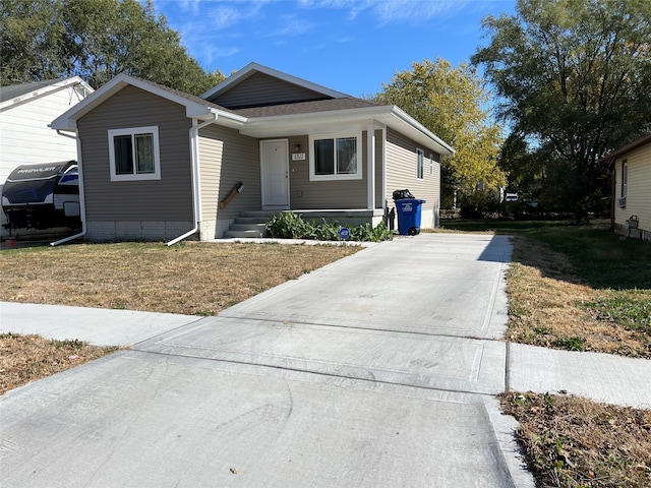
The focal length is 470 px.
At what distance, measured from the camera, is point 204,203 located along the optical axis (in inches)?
495

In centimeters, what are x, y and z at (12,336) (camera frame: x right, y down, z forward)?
(-305, 90, 461)

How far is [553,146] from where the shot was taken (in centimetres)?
2284

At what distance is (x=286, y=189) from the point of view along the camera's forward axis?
14586mm

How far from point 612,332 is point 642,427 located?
194 centimetres

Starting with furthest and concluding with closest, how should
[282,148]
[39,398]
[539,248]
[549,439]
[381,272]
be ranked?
[282,148], [539,248], [381,272], [39,398], [549,439]

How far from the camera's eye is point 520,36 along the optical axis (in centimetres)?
2267

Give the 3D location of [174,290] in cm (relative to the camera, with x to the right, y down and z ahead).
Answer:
(-210, 64, 657)

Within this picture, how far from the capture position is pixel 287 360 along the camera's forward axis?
153 inches

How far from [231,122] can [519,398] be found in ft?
37.1

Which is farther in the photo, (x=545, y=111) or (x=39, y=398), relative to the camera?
(x=545, y=111)

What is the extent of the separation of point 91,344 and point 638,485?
13.9 ft

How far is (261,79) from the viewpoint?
15859 mm

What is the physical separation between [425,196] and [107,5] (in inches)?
896

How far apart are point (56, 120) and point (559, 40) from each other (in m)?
21.1

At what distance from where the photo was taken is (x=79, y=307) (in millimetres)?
5758

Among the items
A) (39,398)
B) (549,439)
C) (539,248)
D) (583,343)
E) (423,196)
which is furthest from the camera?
(423,196)

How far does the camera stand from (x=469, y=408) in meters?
3.03

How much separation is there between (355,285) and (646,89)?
2071 centimetres

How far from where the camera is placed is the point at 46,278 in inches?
306

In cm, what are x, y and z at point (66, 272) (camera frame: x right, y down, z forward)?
(-449, 50, 820)

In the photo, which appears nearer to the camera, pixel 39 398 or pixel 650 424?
pixel 650 424

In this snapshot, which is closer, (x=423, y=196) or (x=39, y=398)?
(x=39, y=398)
